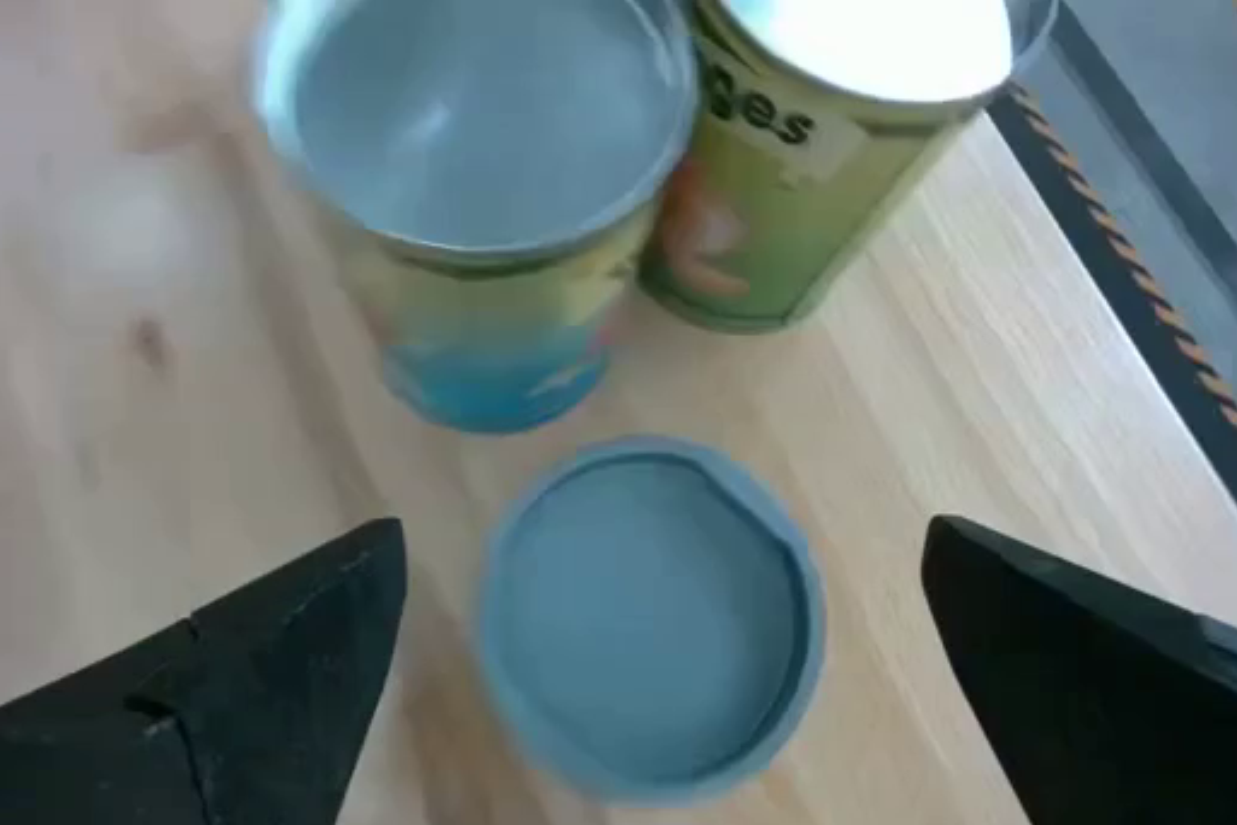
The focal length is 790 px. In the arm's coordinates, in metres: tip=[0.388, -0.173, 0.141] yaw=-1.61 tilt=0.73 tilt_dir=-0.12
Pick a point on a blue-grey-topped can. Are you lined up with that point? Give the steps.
Blue-grey-topped can: at (652, 611)
Spot straight below the gripper: (653, 605)
Error right in the image ≈ -0.001 m
Error up in the image ≈ -0.001 m
Image right, in the arm's axes = (cos(yaw), sin(yaw)) = (cos(-1.61), sin(-1.61)) = (-0.039, -0.999)
Image up, in the arm's axes = (-sin(yaw), cos(yaw)) = (0.999, -0.039)
Move = error right · image right + error up · image up = -0.001 · (-0.039, -0.999) + (-0.001) · (0.999, -0.039) = (-0.001, 0.001) m
Goal = tip + move = (0.388, -0.173) + (-0.001, 0.001) = (0.387, -0.172) m
Length of the move = √((-0.001)² + 0.001²) = 0.001 m
Lined up (within 0.02 m)? 0.001 < 0.02, so yes
